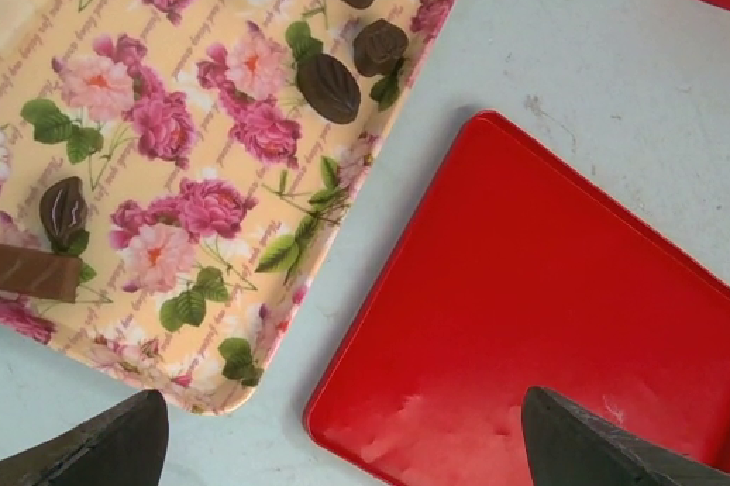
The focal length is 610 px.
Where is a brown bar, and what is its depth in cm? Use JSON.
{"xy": [30, 272], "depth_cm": 26.3}
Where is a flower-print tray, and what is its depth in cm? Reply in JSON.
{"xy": [143, 100], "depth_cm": 28.5}
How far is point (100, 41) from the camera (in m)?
0.28
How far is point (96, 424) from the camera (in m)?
0.11
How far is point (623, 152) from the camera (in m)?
0.36
